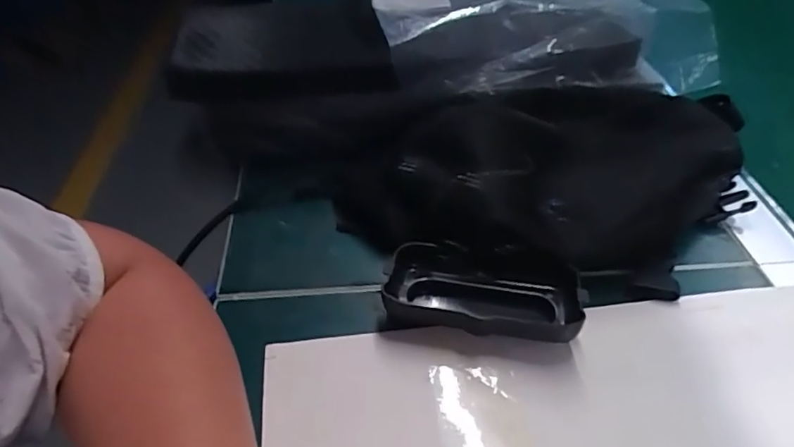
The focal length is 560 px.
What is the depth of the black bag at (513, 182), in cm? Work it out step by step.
Opposite edges: (362, 158), (706, 215)
Actual size ≈ 25.0 cm
Size in the image = √((706 − 362)² + (215 − 158)²) = 349 px
Depth = focal length × actual size ÷ size in the image = 560 × 25.0 ÷ 349 = 40.1 cm
